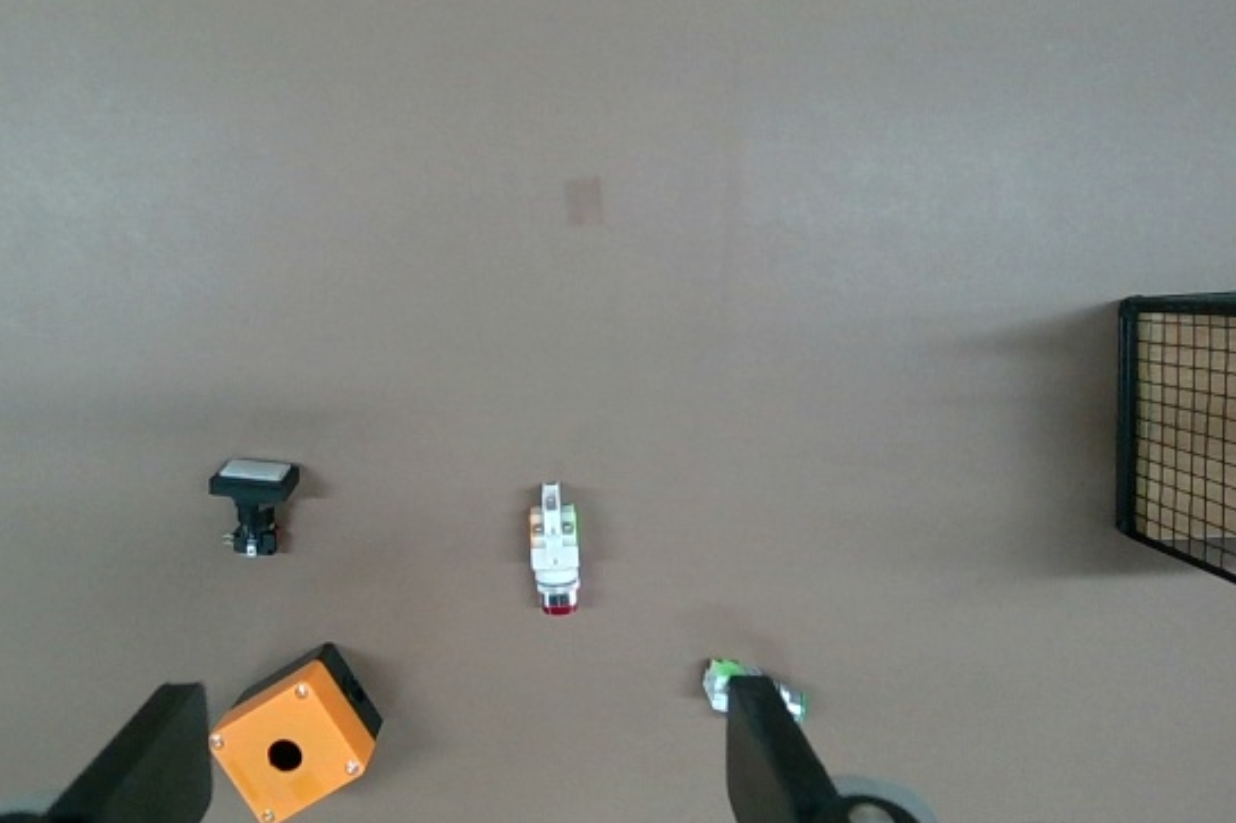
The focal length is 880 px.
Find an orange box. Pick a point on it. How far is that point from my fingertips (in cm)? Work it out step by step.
Where the fingertips would meet: at (473, 700), depth ~ 16.4 cm
Orange box: at (298, 737), depth ~ 54.2 cm
Ahead = object depth - fingertip depth = 54.2 - 16.4 = 37.8 cm
Right of the fingertips ~ -13.2 cm
Down from the fingertips ~ 16.7 cm
Total distance = sqrt(ahead**2 + right**2 + down**2) = sqrt(37.8**2 + (-13.2)**2 + 16.7**2) = 43.4 cm
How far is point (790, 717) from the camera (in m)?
0.130
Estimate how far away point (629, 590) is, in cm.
59.4
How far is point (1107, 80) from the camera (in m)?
0.552
